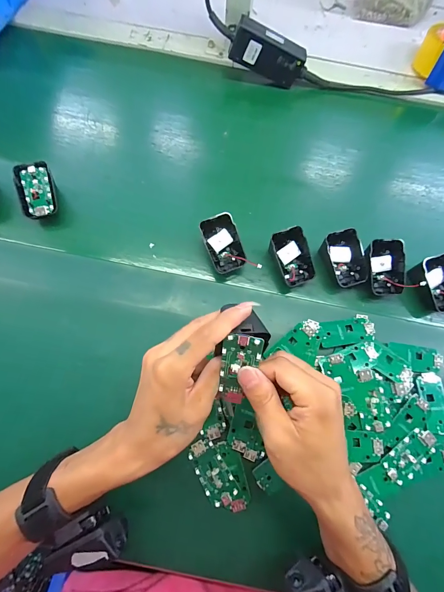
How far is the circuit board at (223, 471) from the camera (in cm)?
31.2
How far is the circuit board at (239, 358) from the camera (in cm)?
24.8
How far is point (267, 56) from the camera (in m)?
0.463
